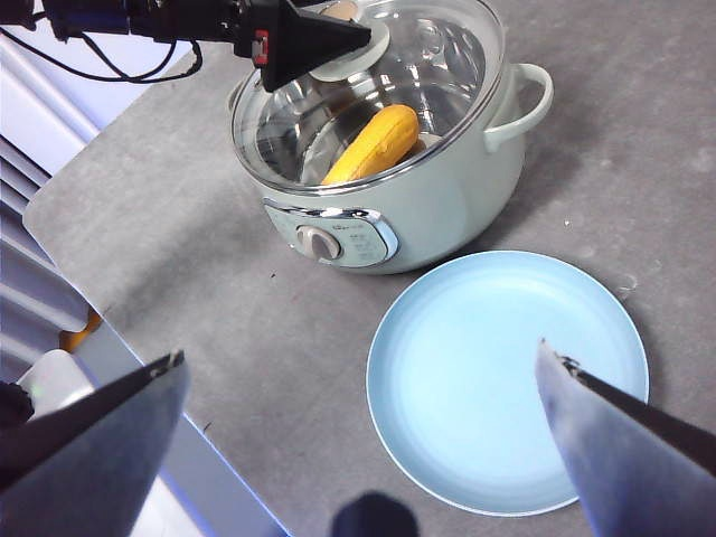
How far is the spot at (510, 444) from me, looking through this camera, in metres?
0.355 m.
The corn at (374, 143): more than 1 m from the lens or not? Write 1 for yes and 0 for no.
0
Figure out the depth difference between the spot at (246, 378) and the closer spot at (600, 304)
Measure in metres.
0.092 m.
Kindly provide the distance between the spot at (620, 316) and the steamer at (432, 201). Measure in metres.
0.157 m.
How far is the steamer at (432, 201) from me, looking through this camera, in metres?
0.379 m.
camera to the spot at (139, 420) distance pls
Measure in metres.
0.103 m.
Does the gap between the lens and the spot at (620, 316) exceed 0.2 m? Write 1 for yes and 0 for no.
1
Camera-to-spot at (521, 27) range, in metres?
0.594 m.
